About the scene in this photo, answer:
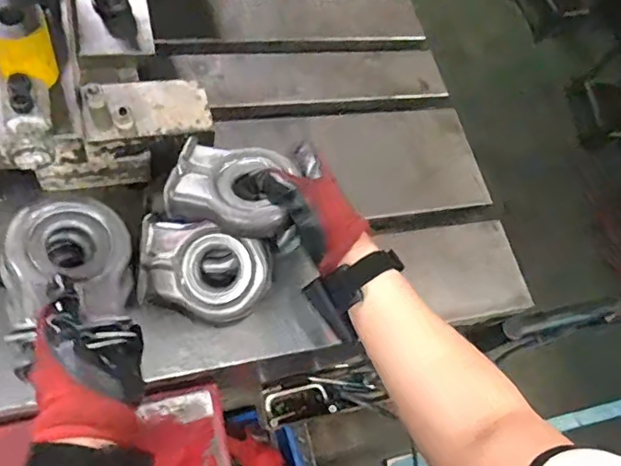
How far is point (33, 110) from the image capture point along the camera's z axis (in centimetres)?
46.8

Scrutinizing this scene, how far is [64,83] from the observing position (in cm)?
51.9

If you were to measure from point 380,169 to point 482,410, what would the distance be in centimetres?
38.3

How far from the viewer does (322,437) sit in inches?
69.63

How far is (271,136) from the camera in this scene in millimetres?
665

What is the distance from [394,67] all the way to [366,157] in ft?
0.567

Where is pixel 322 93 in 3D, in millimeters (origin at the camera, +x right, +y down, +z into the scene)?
(18, -197, 764)

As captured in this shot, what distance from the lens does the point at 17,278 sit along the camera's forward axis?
1.487 ft

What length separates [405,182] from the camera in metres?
0.730

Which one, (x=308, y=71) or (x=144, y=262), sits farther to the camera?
(x=308, y=71)

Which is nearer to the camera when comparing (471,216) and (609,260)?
(471,216)

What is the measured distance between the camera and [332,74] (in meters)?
0.771

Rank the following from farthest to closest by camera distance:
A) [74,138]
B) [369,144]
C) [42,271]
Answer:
[369,144] > [74,138] > [42,271]

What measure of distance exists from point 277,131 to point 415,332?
334 mm

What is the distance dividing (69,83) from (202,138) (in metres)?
0.135

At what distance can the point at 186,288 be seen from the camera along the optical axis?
0.526m

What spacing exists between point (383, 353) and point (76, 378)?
23.5cm

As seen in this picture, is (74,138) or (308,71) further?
(308,71)

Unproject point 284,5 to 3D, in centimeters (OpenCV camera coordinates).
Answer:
(-3.6, -31.6, 75.2)

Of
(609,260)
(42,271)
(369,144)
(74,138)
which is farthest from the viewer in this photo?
(609,260)

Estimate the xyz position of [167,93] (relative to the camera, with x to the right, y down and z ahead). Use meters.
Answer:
(-0.146, -0.142, 0.553)

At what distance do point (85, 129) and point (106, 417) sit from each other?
0.281 metres

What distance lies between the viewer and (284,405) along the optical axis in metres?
0.805
